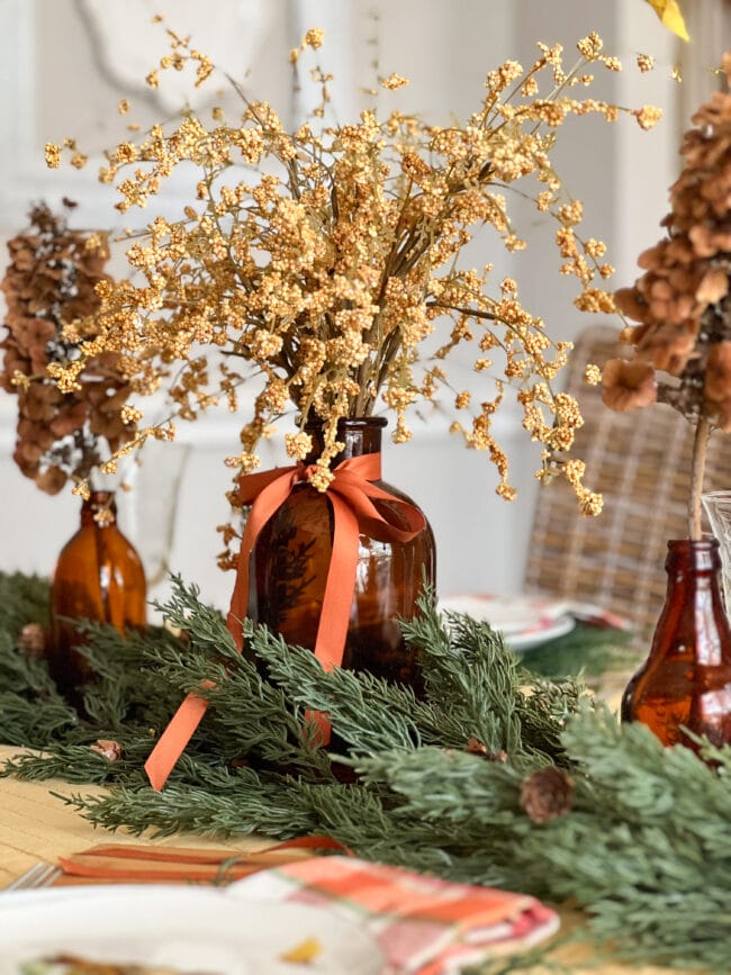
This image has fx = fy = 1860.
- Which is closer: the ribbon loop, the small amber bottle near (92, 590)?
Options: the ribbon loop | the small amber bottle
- the ribbon loop
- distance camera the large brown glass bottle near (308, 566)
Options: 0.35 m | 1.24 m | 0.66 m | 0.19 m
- 1.24 m
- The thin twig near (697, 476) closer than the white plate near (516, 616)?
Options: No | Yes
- Yes
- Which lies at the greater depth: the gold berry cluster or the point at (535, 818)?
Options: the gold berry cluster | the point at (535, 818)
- the gold berry cluster
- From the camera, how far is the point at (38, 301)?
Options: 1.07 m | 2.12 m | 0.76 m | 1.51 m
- 1.51 m
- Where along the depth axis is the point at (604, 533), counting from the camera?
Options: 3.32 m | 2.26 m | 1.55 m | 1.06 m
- 2.26 m
